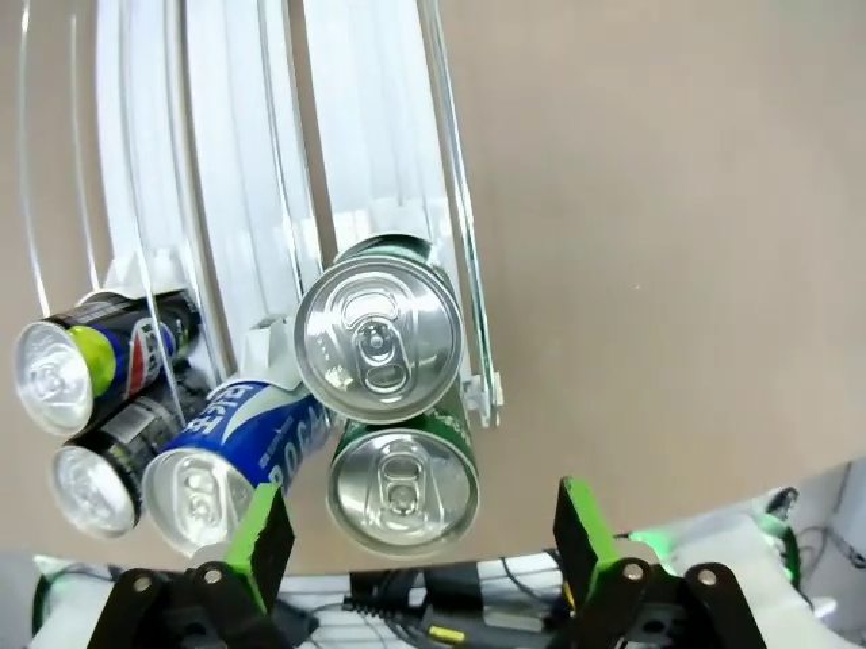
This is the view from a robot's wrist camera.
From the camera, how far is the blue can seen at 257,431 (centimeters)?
18.3 centimeters
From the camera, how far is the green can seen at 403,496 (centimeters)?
15.6 centimeters
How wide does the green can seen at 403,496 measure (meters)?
0.051 meters
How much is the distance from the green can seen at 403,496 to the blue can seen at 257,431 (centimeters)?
6.7 centimeters
